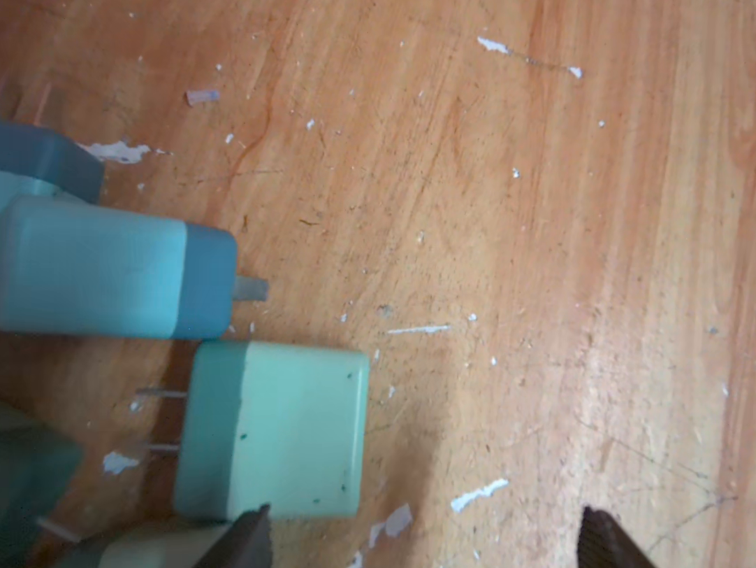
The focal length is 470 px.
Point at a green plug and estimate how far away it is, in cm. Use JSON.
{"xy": [274, 431], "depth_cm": 11.8}
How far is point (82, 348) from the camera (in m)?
0.139
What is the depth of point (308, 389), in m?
0.122
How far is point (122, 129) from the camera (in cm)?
15.4
